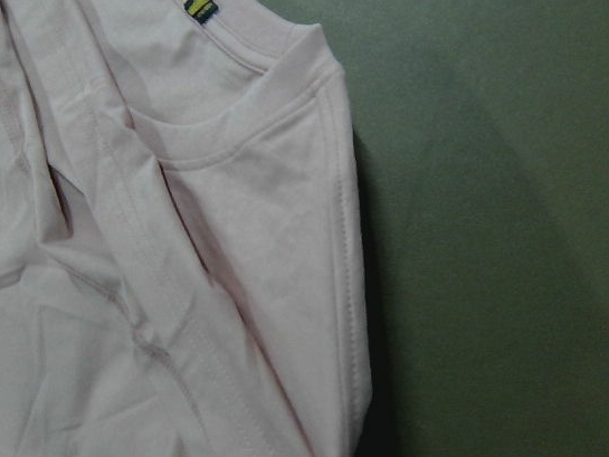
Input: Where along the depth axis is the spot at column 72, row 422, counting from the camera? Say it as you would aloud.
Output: Twenty-four centimetres
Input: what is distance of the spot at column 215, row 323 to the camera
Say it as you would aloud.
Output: Twenty-one centimetres
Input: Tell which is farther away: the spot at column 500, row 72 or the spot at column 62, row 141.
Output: The spot at column 62, row 141
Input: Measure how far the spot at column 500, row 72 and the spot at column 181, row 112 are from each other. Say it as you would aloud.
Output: Fourteen centimetres
